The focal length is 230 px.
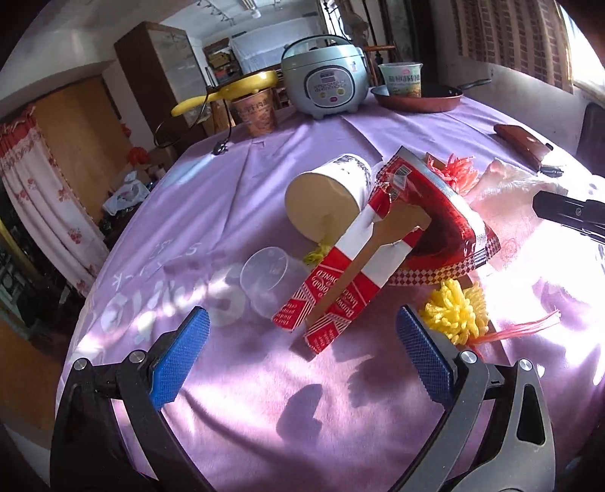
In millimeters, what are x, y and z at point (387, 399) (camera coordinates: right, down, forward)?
(51, 95, 111)

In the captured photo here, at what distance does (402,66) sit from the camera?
0.370 meters

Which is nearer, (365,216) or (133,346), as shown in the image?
(365,216)

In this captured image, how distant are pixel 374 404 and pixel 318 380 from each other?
0.041m

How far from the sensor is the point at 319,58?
0.392 metres

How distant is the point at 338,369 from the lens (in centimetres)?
13.5

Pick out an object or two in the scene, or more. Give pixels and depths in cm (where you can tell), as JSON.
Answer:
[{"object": "red-and-white carton", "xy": [340, 291], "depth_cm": 13.4}, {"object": "clear plastic cup", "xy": [266, 278]}, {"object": "white paper cup", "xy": [329, 197], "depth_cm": 18.4}, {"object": "red snack bag", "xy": [434, 211], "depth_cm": 12.4}, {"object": "purple tablecloth", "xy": [235, 197], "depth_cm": 33.6}]

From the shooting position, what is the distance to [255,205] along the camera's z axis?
0.977 feet

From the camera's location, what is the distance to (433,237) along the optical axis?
0.125 m

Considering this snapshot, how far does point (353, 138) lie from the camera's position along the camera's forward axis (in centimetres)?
38.0

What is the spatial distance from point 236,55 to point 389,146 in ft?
16.695

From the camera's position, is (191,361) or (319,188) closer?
(191,361)

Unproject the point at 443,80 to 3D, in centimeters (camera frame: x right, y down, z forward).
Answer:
(102.5, -118.1, 116.1)

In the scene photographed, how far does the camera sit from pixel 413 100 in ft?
1.312

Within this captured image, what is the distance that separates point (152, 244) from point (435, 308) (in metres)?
0.369

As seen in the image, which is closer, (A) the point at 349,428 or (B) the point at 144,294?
(A) the point at 349,428

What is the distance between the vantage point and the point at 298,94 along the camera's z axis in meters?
0.468

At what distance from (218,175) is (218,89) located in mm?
264
